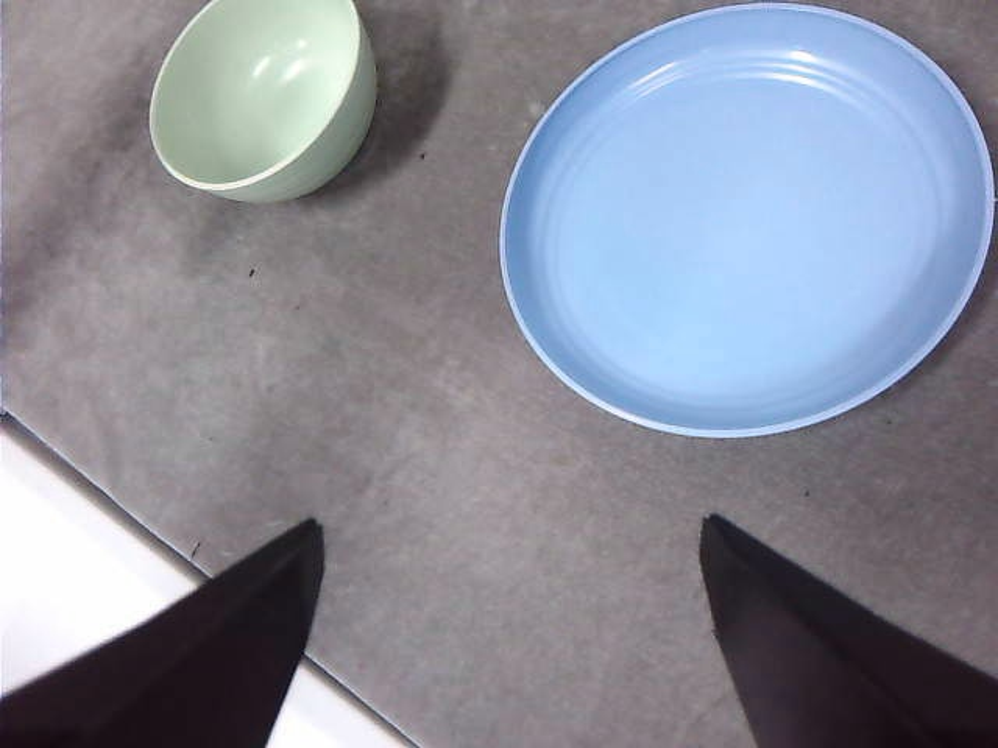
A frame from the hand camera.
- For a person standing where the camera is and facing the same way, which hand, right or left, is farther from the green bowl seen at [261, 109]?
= right
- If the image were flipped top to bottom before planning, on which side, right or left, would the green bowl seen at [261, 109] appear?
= left
